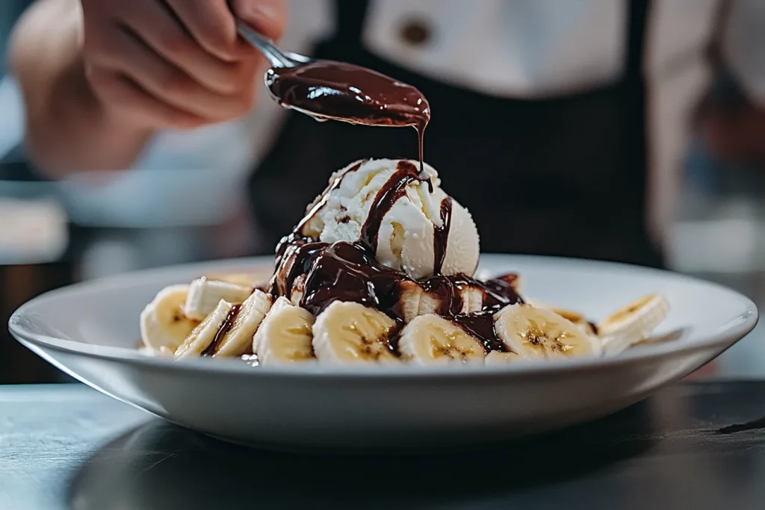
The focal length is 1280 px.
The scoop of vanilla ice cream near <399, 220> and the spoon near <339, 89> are 4.9 centimeters apart.
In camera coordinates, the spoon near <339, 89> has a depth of 43.2 centimeters.
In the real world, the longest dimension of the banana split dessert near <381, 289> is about 16.9 centimeters.
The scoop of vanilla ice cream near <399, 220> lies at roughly 43.8 centimeters from the camera.
